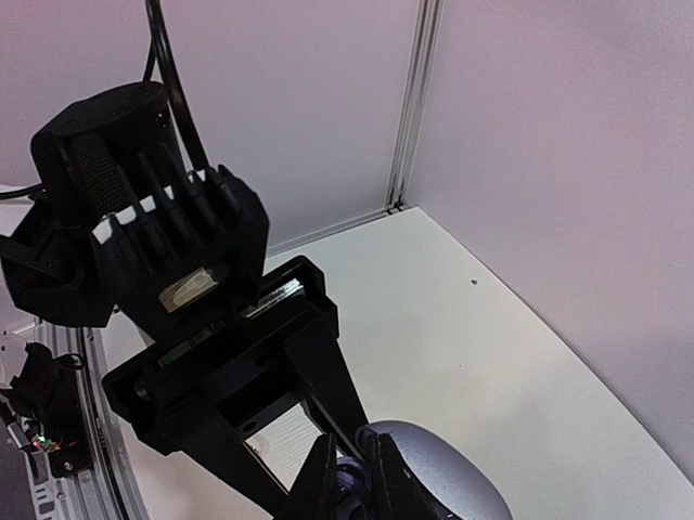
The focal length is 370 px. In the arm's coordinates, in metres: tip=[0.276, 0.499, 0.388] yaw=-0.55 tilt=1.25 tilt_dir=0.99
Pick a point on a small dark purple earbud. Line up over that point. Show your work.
Small dark purple earbud: at (350, 496)
Spot straight below the gripper: (349, 464)
Error right in the image ≈ 0.000 m
Error up in the image ≈ -0.012 m
Image right, in the arm's axes = (cos(yaw), sin(yaw)) = (cos(-0.55), sin(-0.55)) = (0.853, -0.523)
Image up, in the arm's axes = (-sin(yaw), cos(yaw)) = (0.523, 0.853)
Move = error right × image right + error up × image up = 0.000 × (0.853, -0.523) + (-0.012) × (0.523, 0.853) = (-0.006, -0.010) m
New position = tip + move = (0.276, 0.499) + (-0.006, -0.010) = (0.270, 0.489) m
Distance to move = √((-0.006)² + (-0.010)²) = 0.012 m
Lined up to begin with (within 0.02 m)? 0.012 < 0.02, so yes
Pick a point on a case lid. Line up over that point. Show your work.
Case lid: at (439, 477)
Spot straight below the gripper: (349, 464)
Error right in the image ≈ 0.023 m
Error up in the image ≈ -0.011 m
Image right, in the arm's axes = (cos(yaw), sin(yaw)) = (cos(-0.55), sin(-0.55)) = (0.853, -0.523)
Image up, in the arm's axes = (-sin(yaw), cos(yaw)) = (0.523, 0.853)
Move = error right × image right + error up × image up = 0.023 × (0.853, -0.523) + (-0.011) × (0.523, 0.853) = (0.014, -0.021) m
New position = tip + move = (0.276, 0.499) + (0.014, -0.021) = (0.290, 0.478) m
Distance to move = √(0.014² + (-0.021)²) = 0.025 m
Lined up to begin with (within 0.02 m)? 0.025 ≥ 0.02, so no
